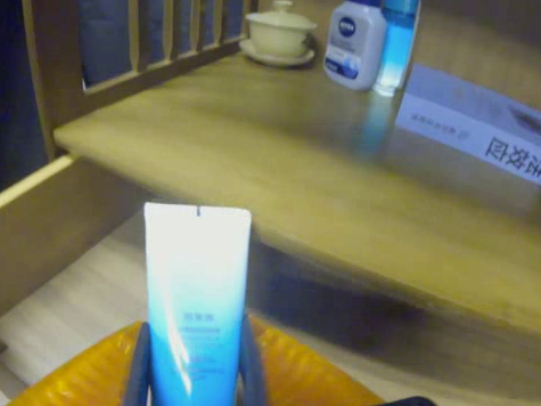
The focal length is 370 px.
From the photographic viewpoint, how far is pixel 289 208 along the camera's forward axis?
195 millimetres

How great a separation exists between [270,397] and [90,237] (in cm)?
23.6

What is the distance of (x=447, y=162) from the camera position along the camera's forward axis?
0.265 m

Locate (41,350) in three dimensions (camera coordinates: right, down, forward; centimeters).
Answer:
(-14.9, 11.9, 20.0)

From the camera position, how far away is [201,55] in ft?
1.214

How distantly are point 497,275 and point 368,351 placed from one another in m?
0.117

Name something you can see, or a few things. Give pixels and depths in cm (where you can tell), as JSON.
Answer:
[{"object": "wooden desk", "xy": [256, 160], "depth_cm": 22.9}, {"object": "clear blue pump bottle", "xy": [398, 29]}, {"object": "pulled-out light wooden drawer", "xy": [6, 240], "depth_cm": 19.3}, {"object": "saucer", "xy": [279, 61], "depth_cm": 38.1}, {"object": "flat white box", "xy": [478, 122], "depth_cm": 26.7}, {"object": "white-to-blue squeeze tube", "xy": [195, 319], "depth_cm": 12.2}]

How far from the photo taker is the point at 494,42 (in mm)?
347

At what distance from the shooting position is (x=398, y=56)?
34.9 cm

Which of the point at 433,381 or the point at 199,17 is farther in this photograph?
the point at 199,17

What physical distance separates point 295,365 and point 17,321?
0.219 m

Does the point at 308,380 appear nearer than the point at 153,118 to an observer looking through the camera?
Yes

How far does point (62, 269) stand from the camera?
0.255 meters

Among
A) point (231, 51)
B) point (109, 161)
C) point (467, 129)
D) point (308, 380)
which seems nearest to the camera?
point (308, 380)

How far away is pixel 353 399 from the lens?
0.287ft

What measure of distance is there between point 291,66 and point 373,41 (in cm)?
11.1

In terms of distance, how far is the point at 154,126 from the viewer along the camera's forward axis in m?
0.252

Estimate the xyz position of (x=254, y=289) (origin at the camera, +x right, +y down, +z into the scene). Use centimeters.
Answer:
(-1.0, 7.5, 28.0)
